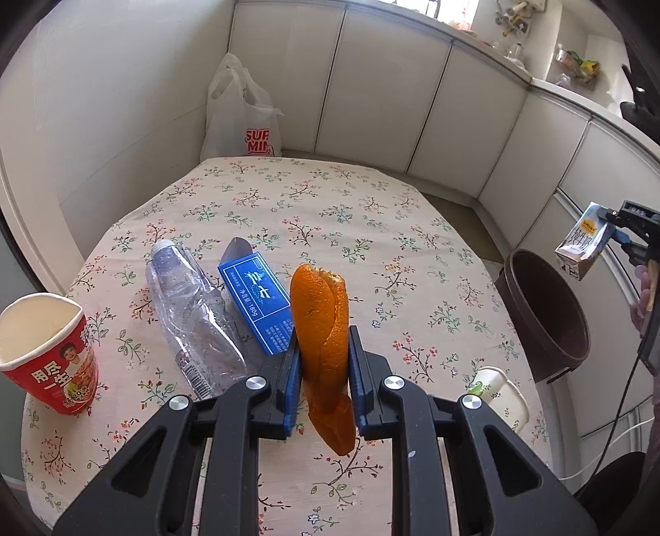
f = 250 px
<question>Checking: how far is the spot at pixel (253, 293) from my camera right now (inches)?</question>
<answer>7.7 in</answer>
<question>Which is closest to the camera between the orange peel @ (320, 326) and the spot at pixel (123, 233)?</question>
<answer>The orange peel @ (320, 326)</answer>
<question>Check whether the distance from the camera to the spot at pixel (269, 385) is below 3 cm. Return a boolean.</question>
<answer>False</answer>
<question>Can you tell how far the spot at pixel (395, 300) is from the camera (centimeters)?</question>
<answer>29.4 cm</answer>
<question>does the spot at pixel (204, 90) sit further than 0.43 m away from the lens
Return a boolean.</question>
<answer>True</answer>
